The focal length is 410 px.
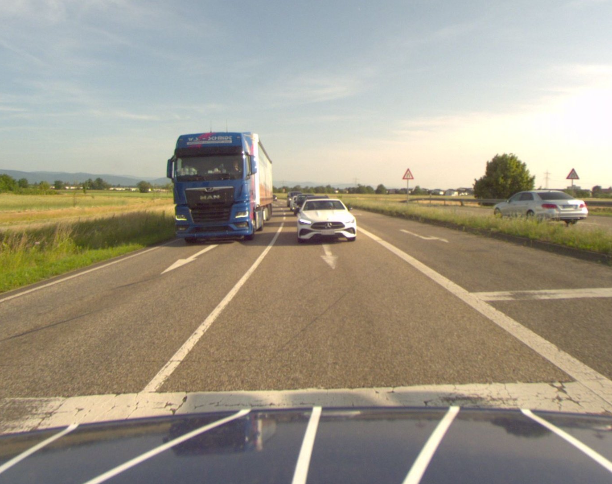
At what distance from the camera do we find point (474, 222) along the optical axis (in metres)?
15.8

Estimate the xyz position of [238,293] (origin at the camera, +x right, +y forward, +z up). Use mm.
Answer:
(-1173, 7194, -863)

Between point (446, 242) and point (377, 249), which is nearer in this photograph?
point (377, 249)

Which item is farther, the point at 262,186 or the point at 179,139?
the point at 262,186

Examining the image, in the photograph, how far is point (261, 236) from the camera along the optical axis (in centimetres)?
1661

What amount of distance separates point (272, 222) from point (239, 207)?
11.6m

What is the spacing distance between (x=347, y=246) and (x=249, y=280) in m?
5.31

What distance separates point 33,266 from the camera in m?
11.0

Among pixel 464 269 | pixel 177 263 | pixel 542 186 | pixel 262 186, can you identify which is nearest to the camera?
pixel 464 269

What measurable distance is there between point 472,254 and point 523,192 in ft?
109

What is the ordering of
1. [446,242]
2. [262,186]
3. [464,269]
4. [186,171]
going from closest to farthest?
[464,269], [446,242], [186,171], [262,186]

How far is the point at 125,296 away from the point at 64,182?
42.5 meters

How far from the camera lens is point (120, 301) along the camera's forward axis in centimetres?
693

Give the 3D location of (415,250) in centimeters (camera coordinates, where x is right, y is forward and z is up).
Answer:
(312, 1149, -20)

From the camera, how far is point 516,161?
38.9 metres

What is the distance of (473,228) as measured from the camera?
1508 centimetres

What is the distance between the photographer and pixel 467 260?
964 cm

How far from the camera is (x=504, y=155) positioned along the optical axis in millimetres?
39338

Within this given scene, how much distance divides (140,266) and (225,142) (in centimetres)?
498

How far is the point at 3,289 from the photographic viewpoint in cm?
785

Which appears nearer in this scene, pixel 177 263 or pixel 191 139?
pixel 177 263

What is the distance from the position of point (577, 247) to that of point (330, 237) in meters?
6.10

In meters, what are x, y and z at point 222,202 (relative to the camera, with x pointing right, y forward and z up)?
(-2.66, 13.00, 1.30)
